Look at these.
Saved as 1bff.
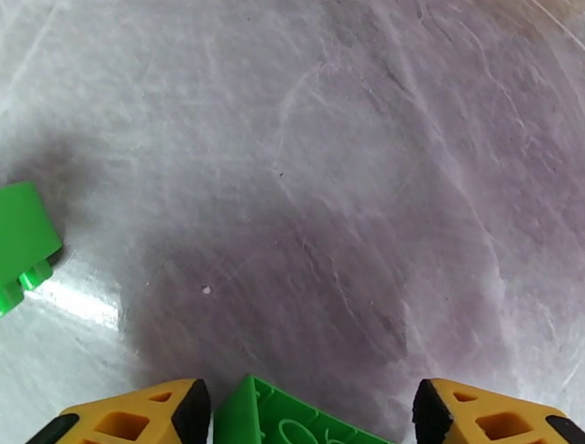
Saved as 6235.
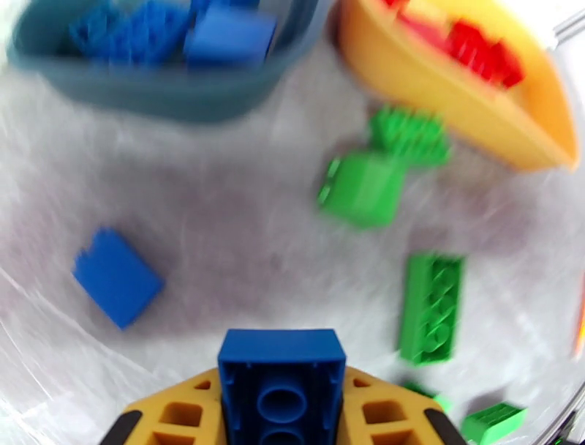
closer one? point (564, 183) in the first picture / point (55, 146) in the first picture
point (55, 146) in the first picture
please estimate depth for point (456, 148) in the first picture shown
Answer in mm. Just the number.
94
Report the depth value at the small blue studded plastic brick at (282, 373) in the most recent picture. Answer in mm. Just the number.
66
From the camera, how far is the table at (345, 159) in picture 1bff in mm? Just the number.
90
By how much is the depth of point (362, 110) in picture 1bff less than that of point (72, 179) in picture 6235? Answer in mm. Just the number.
48
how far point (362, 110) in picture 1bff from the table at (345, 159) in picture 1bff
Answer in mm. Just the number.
13
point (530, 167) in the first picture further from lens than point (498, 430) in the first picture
yep
